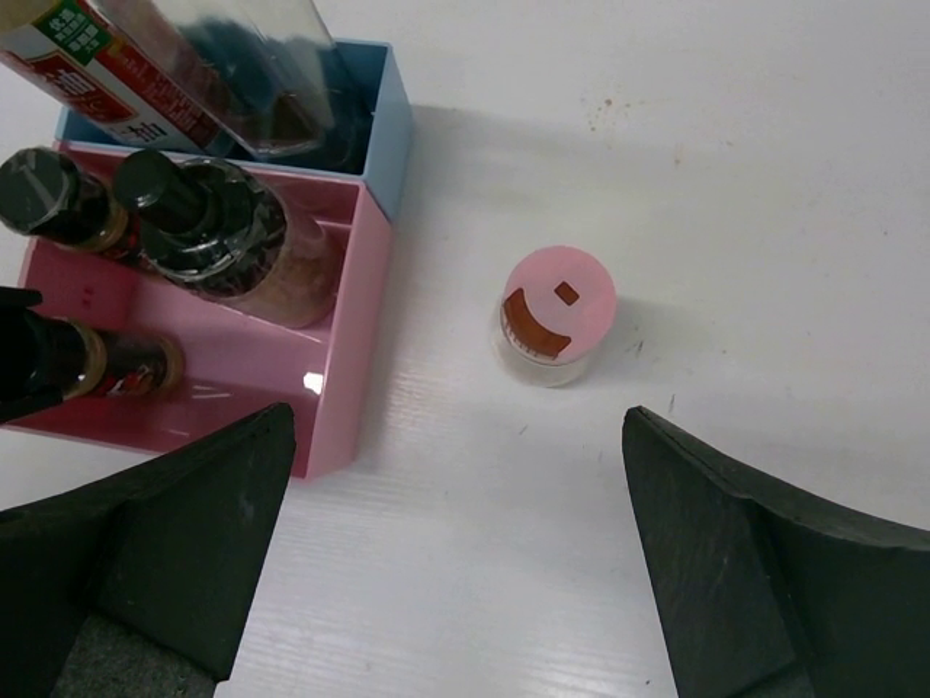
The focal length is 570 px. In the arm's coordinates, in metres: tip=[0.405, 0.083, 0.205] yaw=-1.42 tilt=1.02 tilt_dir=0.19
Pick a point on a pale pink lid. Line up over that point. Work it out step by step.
Pale pink lid: pixel (560, 297)
Spot straight below the gripper: (494, 425)
Gap right in the picture ≈ 0.033 m
Gap up in the picture ≈ 0.051 m
Picture right, in the arm's axes = (cos(yaw), sin(yaw)) = (cos(-1.42), sin(-1.42)) = (0.150, -0.989)
Picture up, in the arm's axes = (-sin(yaw), cos(yaw)) = (0.989, 0.150)
Move = gap right × picture right + gap up × picture up = 0.033 × (0.150, -0.989) + 0.051 × (0.989, 0.150) = (0.055, -0.025) m
Target = tip + move = (0.405, 0.083) + (0.055, -0.025) = (0.460, 0.058) m
Distance to move = √(0.055² + (-0.025)²) = 0.060 m
Lined up to begin with (within 0.02 m)? 0.060 ≥ 0.02, so no
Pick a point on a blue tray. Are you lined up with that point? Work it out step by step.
Blue tray: pixel (369, 61)
Spot straight below the gripper: (494, 425)
Gap right in the picture ≈ -0.061 m
Gap up in the picture ≈ 0.189 m
Picture right, in the arm's axes = (cos(yaw), sin(yaw)) = (cos(-1.42), sin(-1.42)) = (0.150, -0.989)
Picture up, in the arm's axes = (-sin(yaw), cos(yaw)) = (0.989, 0.150)
Move = gap right × picture right + gap up × picture up = -0.061 × (0.150, -0.989) + 0.189 × (0.989, 0.150) = (0.178, 0.089) m
Target = tip + move = (0.405, 0.083) + (0.178, 0.089) = (0.583, 0.172) m
Distance to move = √(0.178² + 0.089²) = 0.199 m
Lined up (within 0.02 m)? 0.199 ≥ 0.02, so no
